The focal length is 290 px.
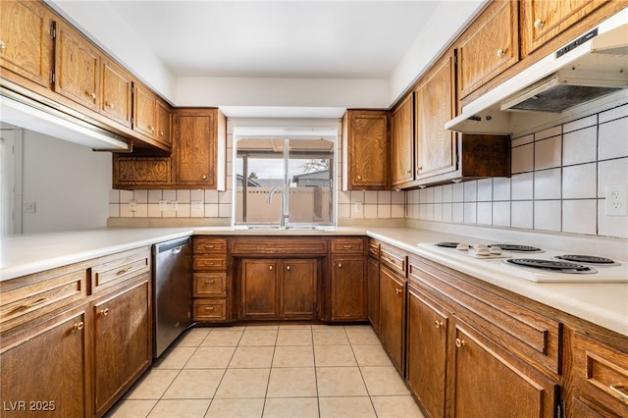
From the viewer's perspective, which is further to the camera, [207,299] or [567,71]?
[207,299]

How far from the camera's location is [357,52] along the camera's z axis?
94.7 inches

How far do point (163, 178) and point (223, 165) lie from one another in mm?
583

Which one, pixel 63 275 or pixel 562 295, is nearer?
pixel 562 295

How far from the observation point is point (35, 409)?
1.04 m

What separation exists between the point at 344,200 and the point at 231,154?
1347 millimetres

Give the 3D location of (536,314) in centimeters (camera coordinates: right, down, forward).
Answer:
(58, 28, 77)

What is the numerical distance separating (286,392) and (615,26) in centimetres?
202

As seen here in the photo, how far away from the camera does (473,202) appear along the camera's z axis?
6.63ft

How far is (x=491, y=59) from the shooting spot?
1411 mm

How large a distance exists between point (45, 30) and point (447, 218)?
2716 millimetres

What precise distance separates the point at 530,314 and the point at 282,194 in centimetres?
276

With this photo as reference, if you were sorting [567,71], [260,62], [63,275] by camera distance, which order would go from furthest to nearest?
[260,62], [63,275], [567,71]

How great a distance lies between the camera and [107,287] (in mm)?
1473

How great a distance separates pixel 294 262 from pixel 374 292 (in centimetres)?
74

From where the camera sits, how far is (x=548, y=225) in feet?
4.69

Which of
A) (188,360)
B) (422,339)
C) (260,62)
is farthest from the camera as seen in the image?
(260,62)

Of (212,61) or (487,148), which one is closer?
(487,148)

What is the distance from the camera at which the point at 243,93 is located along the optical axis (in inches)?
112

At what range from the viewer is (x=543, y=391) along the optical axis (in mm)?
737

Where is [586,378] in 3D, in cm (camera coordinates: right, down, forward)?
(59, 37, 63)

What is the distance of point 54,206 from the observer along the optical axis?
9.32ft

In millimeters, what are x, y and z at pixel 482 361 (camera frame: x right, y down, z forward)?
(569, 516, 993)
